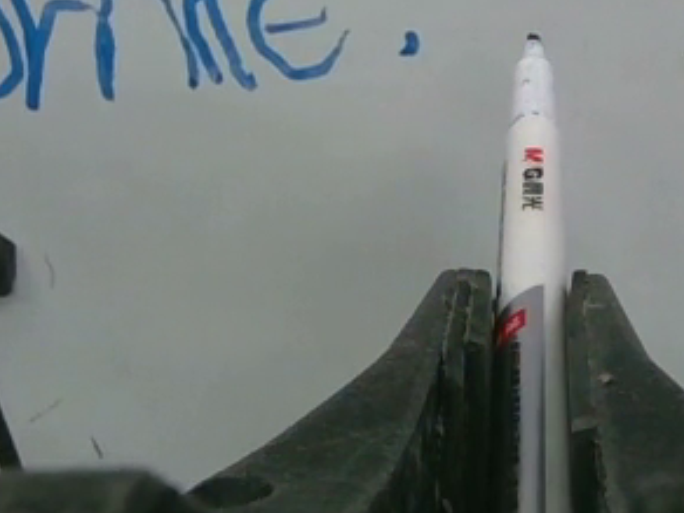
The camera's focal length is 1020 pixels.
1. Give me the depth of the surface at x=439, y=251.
0.265 metres
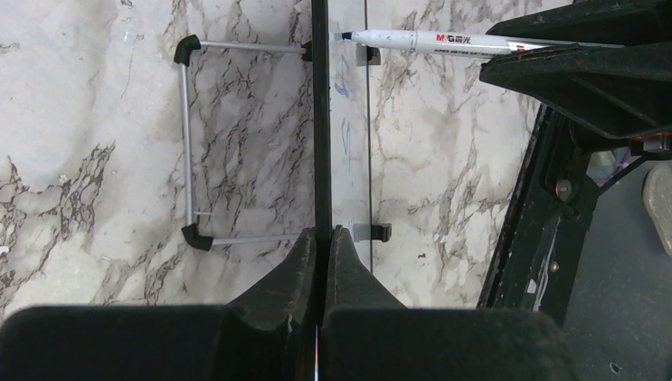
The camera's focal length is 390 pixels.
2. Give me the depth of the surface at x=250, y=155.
0.317 metres
